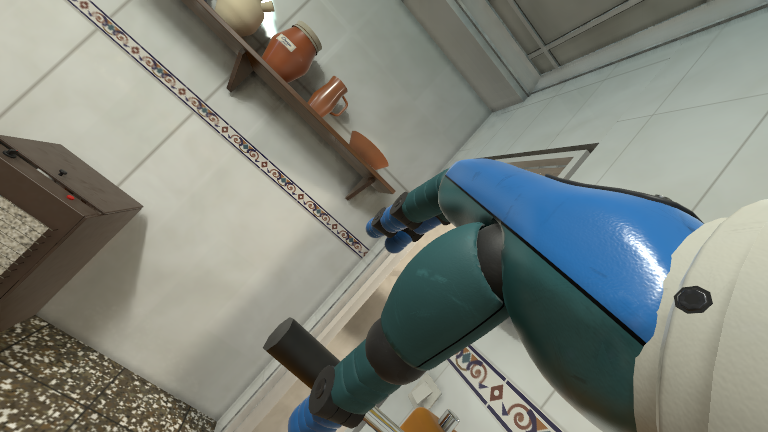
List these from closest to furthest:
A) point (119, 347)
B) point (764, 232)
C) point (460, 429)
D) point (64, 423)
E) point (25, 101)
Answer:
point (764, 232) < point (460, 429) < point (64, 423) < point (25, 101) < point (119, 347)

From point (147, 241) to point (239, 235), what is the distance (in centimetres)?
43.5

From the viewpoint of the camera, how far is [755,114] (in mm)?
679

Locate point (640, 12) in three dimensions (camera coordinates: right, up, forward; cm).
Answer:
(93.7, 74.3, 115.8)

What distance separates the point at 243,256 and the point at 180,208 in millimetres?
399

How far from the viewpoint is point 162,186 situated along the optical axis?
1615 millimetres

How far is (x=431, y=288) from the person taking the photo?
86mm

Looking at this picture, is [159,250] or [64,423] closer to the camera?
[64,423]

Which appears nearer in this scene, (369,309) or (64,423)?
(64,423)

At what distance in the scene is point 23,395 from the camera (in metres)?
1.227

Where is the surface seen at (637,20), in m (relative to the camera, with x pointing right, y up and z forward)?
(0.947, 0.730, 1.184)

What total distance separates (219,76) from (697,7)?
195.7 cm

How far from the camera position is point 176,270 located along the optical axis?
1.673 m

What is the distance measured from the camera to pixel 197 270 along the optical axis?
5.575 ft

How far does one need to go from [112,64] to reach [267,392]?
1787mm

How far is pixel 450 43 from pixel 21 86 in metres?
2.094

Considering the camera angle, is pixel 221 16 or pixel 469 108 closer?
pixel 221 16

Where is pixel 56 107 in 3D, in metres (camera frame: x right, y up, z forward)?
(-1.518, 0.503, 1.470)

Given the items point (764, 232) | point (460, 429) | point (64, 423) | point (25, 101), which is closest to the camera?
point (764, 232)

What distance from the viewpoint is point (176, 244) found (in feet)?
5.445

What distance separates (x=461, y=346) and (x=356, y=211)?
181.4 cm

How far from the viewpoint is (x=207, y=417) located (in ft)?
5.848

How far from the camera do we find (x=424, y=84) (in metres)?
1.921
